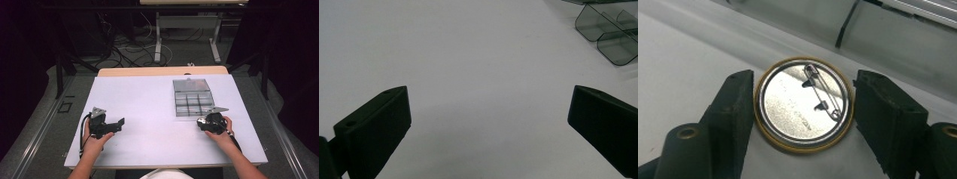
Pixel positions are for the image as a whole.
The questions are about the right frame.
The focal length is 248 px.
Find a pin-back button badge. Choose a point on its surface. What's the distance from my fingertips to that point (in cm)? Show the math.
Where the fingertips would meet: pixel (801, 93), depth ≈ 11.2 cm
Pin-back button badge: pixel (803, 105), depth ≈ 9.6 cm
Ahead = object depth - fingertip depth = 9.6 - 11.2 = -1.6 cm
Right of the fingertips ≈ 0.0 cm
Down from the fingertips ≈ 0.3 cm
Total distance = √(ahead² + right² + down²) = √((-1.6)² + 0.0² + 0.3²) = 1.6 cm
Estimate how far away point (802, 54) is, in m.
0.12
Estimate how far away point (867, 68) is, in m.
0.12
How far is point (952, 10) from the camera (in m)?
0.12
